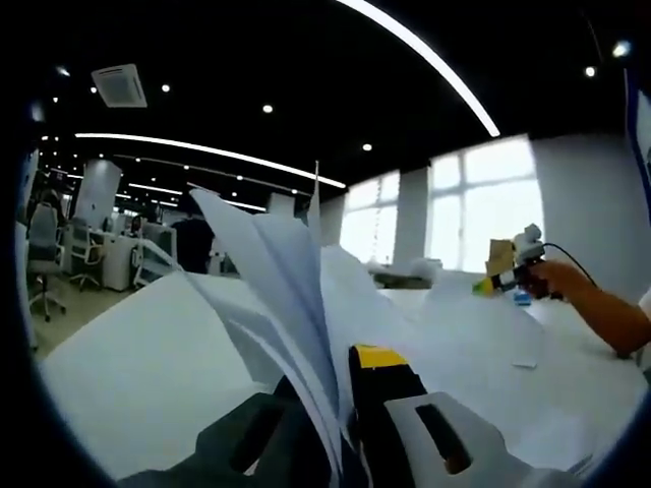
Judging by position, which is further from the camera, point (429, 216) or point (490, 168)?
point (429, 216)

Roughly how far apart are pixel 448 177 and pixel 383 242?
1.615 m

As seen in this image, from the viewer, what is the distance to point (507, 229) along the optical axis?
79.90 inches

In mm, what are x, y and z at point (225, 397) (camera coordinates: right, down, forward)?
(-105, 133, 129)

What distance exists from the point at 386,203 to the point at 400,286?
1720 mm

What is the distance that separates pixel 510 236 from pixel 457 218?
2.740ft

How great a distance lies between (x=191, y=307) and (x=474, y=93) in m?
2.491

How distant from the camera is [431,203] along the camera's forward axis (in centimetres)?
306.1

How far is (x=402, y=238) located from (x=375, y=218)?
0.886 meters

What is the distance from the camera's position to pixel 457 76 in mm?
1264

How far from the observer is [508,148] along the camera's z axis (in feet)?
6.590

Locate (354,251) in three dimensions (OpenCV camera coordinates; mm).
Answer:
(194, 150, 4474)

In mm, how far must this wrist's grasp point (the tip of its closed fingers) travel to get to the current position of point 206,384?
150

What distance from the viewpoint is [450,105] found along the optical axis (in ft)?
6.858

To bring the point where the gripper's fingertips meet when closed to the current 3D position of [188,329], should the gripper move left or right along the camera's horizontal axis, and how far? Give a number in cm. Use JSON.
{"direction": "left", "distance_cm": 23.0}

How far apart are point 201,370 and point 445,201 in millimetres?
3236

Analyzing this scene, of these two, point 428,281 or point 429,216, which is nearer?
point 428,281

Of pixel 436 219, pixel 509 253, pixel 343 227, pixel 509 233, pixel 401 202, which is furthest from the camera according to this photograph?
pixel 343 227

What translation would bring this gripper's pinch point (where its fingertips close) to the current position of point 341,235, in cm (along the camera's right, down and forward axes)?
(-8.9, -26.3, 488.1)

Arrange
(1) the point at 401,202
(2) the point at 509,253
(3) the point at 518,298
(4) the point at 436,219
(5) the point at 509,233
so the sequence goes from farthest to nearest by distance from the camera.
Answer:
(1) the point at 401,202
(4) the point at 436,219
(5) the point at 509,233
(2) the point at 509,253
(3) the point at 518,298

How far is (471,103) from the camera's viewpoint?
1.537m

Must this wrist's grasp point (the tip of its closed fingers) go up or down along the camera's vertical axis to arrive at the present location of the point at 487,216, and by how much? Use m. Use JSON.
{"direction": "up", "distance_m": 0.412}

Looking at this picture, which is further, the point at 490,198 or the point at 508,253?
the point at 490,198

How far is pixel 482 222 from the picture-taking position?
7.638 feet

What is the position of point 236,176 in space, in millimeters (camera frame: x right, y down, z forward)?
(-2776, -1737, 4764)

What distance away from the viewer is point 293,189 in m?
5.649

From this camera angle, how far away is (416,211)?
325.4 centimetres
